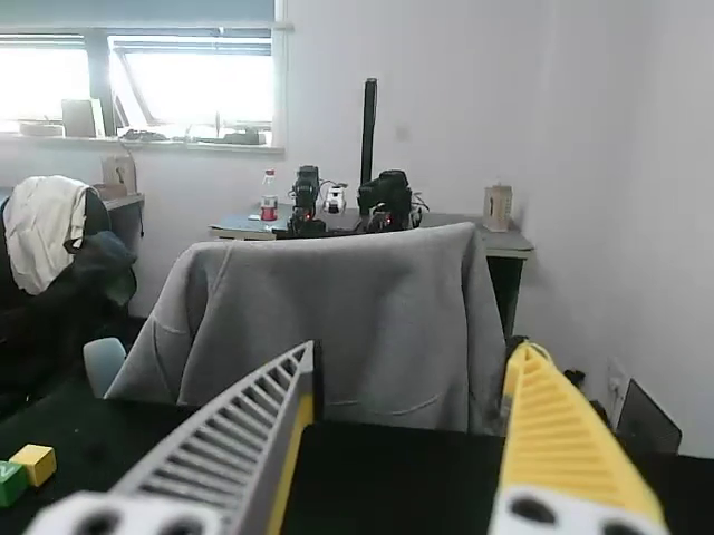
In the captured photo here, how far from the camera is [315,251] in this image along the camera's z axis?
0.61 meters

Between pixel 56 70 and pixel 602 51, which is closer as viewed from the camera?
pixel 602 51

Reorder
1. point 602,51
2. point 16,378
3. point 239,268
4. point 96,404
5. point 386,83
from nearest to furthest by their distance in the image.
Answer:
point 239,268
point 96,404
point 16,378
point 602,51
point 386,83

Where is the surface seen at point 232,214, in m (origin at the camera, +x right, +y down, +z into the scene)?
(-0.494, -0.213, 2.013)

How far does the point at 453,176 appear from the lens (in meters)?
2.05

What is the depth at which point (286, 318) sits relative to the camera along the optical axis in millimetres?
630

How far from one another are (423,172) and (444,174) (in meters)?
0.09

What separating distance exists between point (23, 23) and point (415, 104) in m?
1.61

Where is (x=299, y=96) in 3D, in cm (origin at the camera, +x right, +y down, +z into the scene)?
(-22.6, -68.5, 201.7)

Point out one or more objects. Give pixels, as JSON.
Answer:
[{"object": "windows", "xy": [167, 85]}]

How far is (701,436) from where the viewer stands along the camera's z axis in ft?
3.99

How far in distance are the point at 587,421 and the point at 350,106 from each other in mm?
2032

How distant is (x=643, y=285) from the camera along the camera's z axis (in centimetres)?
158.6

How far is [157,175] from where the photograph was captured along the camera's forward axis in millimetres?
2169

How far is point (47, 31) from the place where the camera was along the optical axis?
202.9cm

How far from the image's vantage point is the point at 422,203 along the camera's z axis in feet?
6.85

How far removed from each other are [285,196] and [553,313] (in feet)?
3.94

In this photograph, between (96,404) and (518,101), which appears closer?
(96,404)
